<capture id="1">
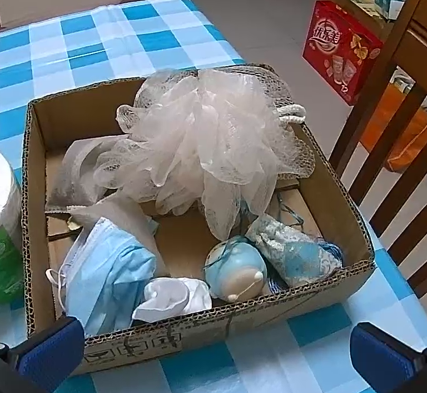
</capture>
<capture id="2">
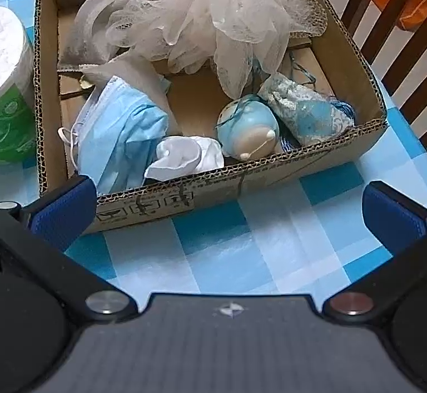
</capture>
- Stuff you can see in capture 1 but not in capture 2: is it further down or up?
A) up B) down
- A) up
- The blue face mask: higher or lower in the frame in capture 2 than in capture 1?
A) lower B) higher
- B) higher
